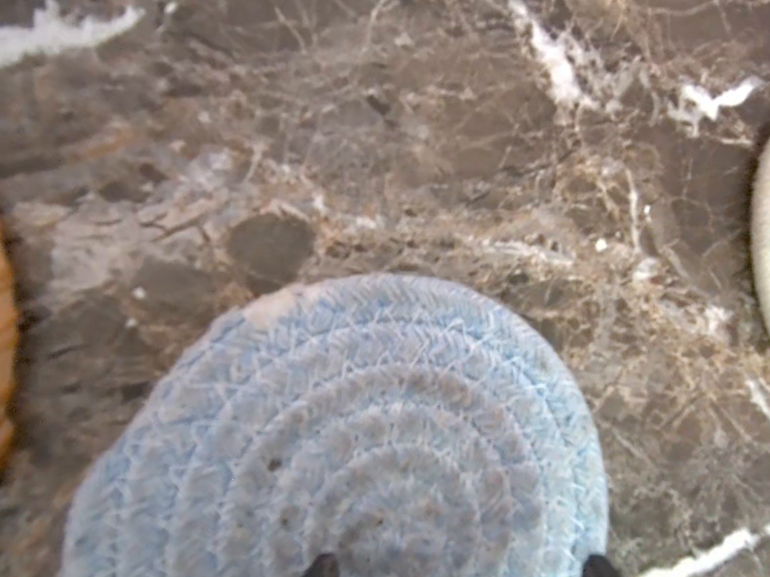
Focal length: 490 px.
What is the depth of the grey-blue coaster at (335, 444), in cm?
9.9
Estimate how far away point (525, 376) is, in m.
0.108
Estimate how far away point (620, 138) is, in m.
0.124
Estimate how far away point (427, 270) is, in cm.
10.9
